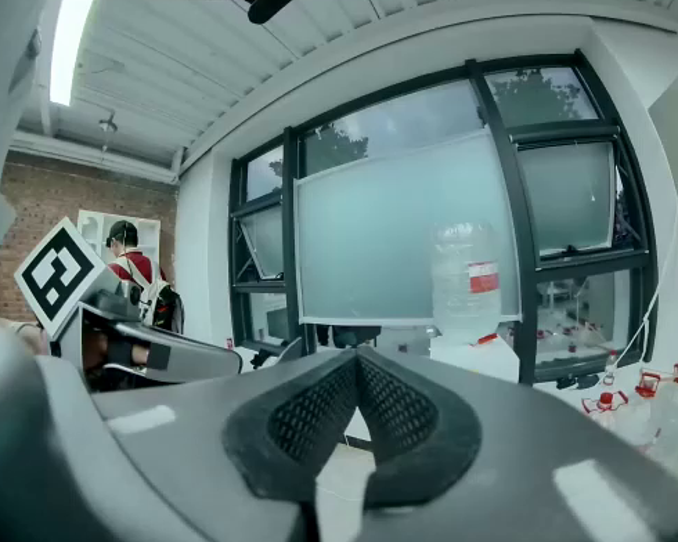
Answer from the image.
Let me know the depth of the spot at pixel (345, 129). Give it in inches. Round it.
59 in
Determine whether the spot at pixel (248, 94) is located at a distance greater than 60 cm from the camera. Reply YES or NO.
YES
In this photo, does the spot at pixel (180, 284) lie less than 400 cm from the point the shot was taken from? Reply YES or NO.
YES
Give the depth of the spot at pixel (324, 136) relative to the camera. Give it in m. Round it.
1.60 m
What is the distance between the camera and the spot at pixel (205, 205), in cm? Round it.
196 cm
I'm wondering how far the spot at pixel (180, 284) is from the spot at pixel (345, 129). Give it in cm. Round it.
253 cm
